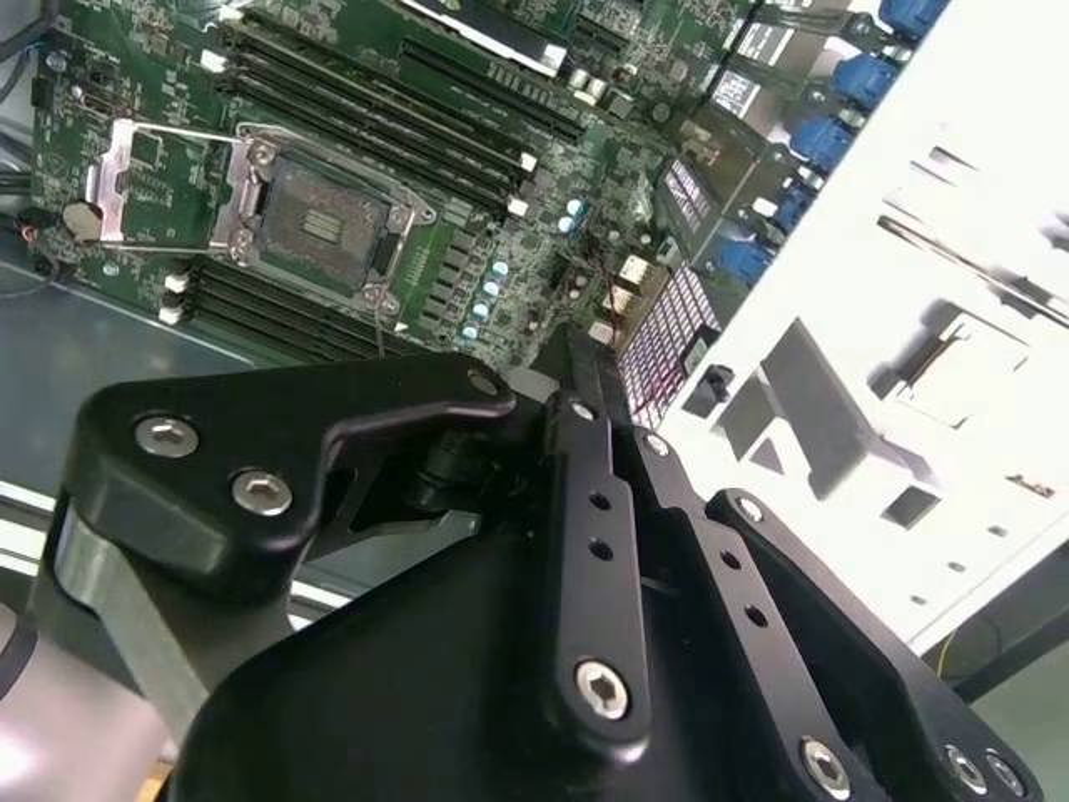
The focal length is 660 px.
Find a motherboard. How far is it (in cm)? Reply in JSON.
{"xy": [294, 179], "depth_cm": 32.6}
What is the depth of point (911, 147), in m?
0.17
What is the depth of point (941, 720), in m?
0.08
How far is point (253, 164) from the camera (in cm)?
32.0
